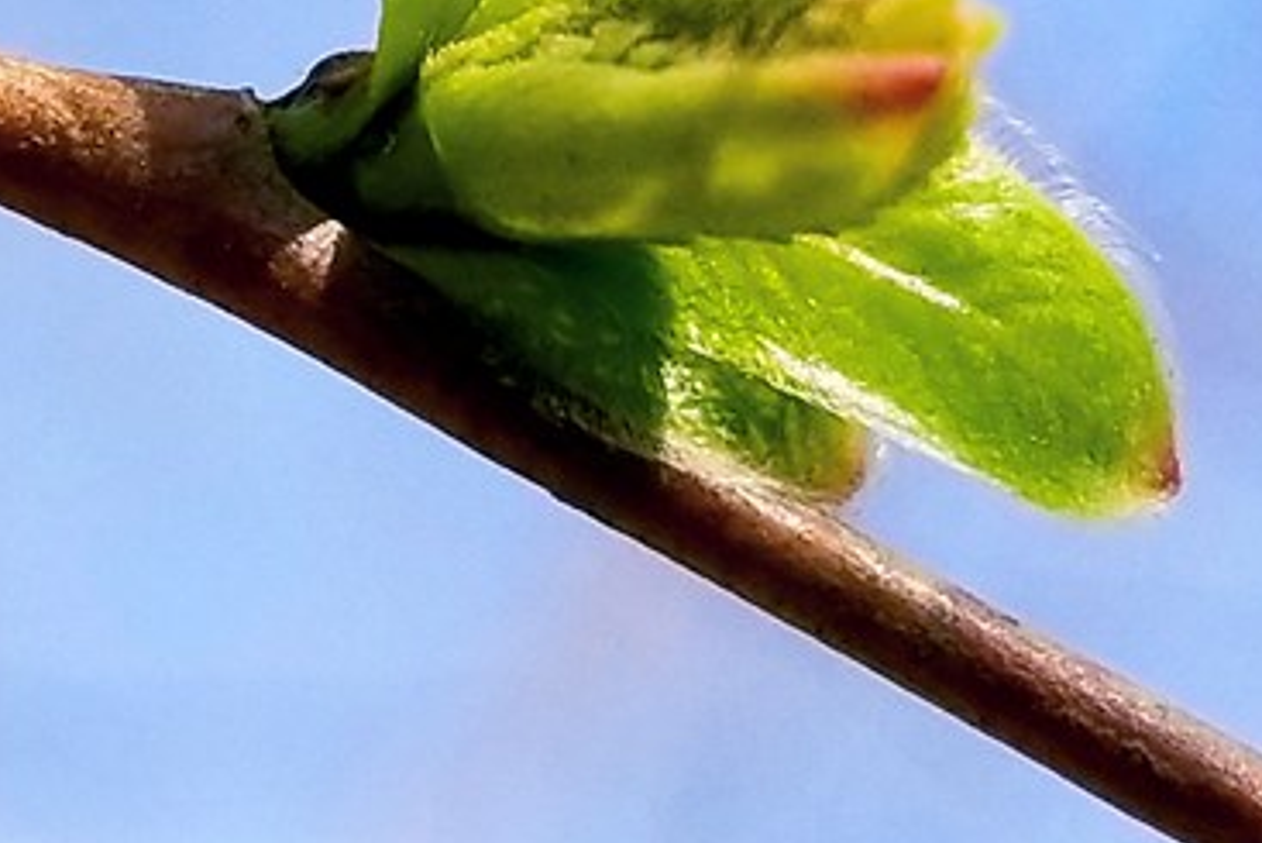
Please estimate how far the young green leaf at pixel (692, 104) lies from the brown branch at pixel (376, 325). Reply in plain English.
1.0cm
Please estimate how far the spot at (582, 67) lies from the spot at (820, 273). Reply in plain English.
0.9cm
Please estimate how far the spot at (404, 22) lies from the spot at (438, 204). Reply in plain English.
0.4cm
